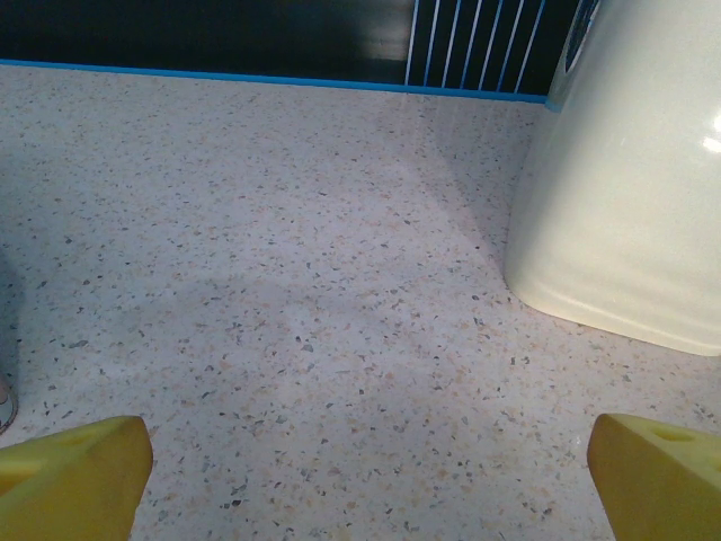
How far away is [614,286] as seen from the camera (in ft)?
0.65

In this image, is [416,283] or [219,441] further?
[416,283]

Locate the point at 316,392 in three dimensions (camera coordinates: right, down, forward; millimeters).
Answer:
(-19, 49, 185)

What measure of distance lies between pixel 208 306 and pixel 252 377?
4.7cm

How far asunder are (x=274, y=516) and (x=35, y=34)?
0.49 meters

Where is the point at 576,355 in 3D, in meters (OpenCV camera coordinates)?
(0.101, 0.038, 0.207)

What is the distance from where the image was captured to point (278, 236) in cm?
25.1

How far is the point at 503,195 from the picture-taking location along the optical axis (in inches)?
11.64

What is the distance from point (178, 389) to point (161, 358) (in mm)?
18

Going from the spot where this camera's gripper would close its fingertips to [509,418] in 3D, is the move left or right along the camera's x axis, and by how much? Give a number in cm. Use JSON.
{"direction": "right", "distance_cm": 6.0}

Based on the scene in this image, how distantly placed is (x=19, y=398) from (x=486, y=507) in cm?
18.6

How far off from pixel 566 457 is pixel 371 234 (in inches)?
5.83

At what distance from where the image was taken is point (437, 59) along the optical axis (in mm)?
418

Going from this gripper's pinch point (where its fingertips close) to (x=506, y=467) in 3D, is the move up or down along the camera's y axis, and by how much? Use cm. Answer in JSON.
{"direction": "down", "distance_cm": 3.9}

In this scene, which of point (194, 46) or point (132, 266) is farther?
point (194, 46)

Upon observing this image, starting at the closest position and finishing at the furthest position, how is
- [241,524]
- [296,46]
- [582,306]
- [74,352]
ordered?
1. [241,524]
2. [74,352]
3. [582,306]
4. [296,46]

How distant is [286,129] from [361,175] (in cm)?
8.0

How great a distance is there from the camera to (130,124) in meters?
0.33

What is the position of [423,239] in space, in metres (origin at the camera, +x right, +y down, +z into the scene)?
(0.036, -0.021, 0.258)

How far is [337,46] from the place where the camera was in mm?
414

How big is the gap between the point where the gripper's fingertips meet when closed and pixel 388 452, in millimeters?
84

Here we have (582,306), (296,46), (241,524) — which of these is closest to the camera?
(241,524)

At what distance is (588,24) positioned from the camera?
0.552 ft

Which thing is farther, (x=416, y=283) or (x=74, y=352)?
(x=416, y=283)

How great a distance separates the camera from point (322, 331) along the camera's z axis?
20.7 cm

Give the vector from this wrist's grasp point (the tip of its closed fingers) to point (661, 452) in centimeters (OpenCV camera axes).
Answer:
(4.8, -0.5, -2.1)

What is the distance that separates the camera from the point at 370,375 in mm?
192
